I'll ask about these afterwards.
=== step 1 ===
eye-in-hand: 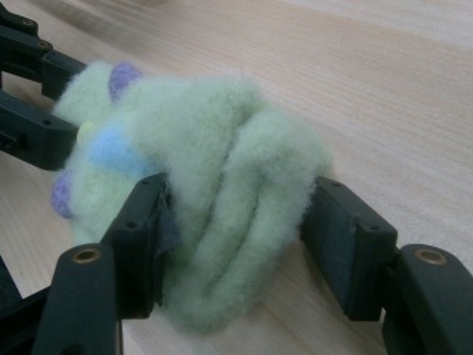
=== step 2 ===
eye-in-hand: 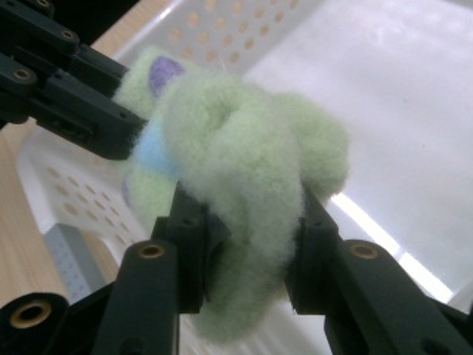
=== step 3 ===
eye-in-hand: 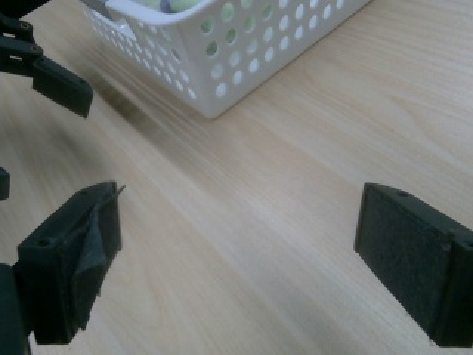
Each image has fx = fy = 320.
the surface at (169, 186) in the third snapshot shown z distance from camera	20.5cm
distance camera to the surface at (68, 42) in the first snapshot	21.7cm
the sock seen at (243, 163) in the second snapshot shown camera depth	7.4cm
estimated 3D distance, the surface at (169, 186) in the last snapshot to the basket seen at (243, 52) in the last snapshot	9.9cm
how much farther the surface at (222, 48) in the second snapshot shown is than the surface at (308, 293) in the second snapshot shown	15.3cm
